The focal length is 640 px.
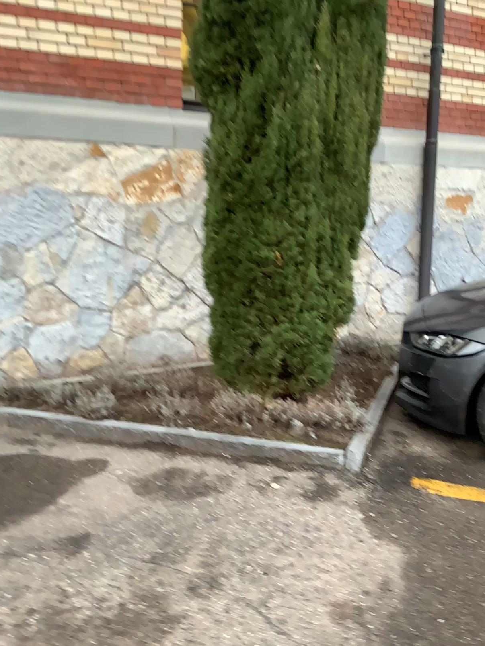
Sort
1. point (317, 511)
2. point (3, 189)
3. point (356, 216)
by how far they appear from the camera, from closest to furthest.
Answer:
point (317, 511)
point (356, 216)
point (3, 189)

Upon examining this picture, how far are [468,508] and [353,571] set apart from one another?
2.49 ft

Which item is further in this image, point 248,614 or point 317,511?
point 317,511

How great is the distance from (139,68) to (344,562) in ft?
12.2

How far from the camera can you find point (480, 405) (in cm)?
334

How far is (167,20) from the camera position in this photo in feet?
15.5

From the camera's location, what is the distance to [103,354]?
4791 mm

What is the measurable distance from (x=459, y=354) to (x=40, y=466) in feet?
7.35

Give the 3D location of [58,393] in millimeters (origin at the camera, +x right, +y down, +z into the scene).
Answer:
(-1149, 443, 4055)

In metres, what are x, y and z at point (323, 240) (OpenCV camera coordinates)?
(0.45, -0.46, 3.54)

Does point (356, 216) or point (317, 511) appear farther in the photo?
point (356, 216)

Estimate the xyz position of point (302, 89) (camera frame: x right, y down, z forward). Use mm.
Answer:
(315, -1224, 3345)

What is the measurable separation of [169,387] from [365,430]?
127cm

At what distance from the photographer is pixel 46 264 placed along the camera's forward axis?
454 centimetres

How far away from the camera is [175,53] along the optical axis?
4.79 metres

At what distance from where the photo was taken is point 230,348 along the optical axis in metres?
3.72

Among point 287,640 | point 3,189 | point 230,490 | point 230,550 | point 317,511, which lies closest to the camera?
point 287,640

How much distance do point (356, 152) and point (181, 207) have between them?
1772 millimetres

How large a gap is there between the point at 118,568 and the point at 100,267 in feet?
8.90

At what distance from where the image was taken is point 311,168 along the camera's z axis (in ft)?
11.2

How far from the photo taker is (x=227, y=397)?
382cm

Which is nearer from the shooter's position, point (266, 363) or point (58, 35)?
point (266, 363)

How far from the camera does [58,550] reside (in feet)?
8.31
